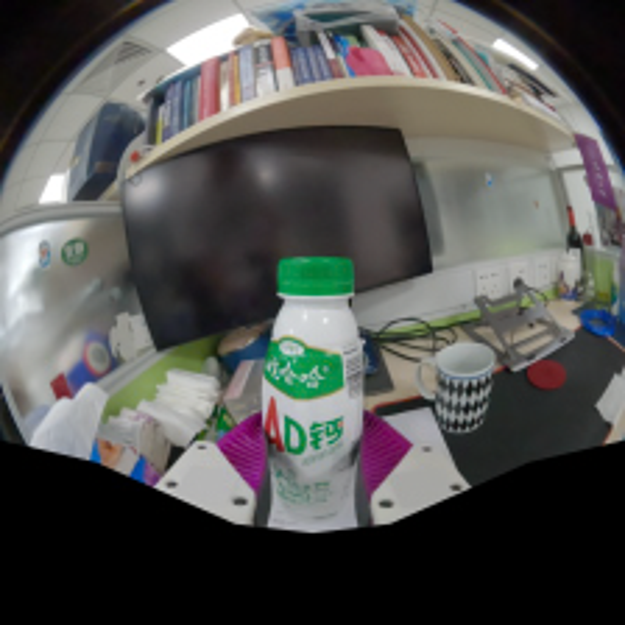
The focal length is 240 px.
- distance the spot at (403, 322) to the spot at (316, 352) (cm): 55
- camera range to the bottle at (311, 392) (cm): 9
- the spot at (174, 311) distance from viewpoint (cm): 41
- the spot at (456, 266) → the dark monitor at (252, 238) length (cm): 50
